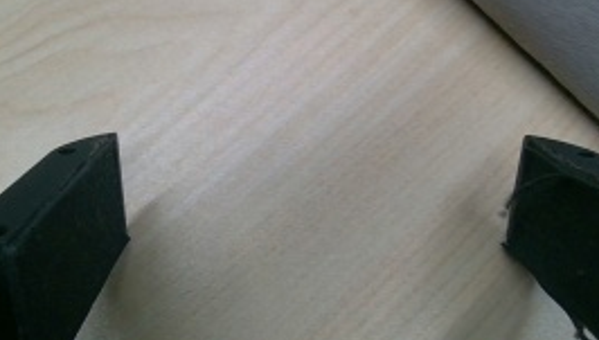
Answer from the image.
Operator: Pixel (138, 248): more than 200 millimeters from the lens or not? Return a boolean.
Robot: False
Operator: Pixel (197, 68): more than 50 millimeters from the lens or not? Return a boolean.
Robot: True
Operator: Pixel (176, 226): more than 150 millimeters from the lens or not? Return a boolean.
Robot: False
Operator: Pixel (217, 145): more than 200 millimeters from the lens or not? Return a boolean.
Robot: False
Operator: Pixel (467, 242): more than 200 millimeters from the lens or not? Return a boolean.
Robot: False
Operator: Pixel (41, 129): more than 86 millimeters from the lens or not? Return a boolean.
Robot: True
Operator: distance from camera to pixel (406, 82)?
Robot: Pixel (406, 82) sits 122 millimeters from the camera.
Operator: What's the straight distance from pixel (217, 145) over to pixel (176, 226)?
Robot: The direct distance between pixel (217, 145) and pixel (176, 226) works out to 21 millimeters.
